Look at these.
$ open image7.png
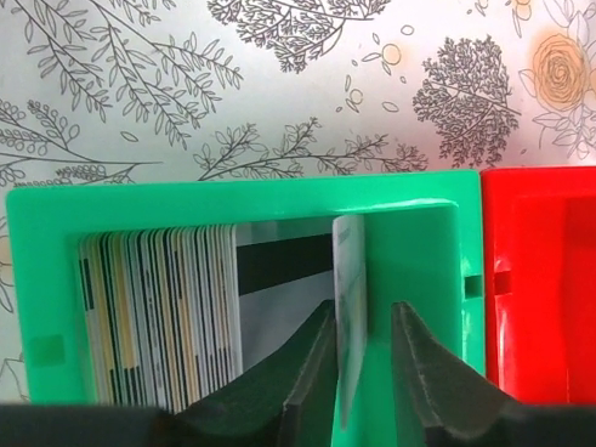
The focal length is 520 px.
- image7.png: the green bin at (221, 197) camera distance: 0.13 m
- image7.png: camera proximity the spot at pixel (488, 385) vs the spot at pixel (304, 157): The spot at pixel (488, 385)
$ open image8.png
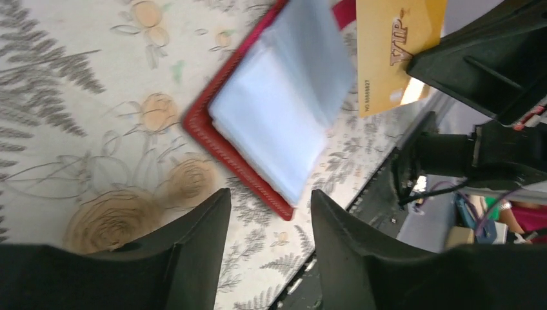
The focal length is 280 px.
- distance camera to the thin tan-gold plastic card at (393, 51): 0.17 m
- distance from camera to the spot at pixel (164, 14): 0.13 m
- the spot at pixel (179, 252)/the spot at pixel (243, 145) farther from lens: The spot at pixel (243, 145)
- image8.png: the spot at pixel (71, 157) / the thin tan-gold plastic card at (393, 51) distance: 0.18 m
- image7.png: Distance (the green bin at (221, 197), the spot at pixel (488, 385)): 0.08 m
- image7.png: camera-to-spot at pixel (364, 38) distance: 0.22 m
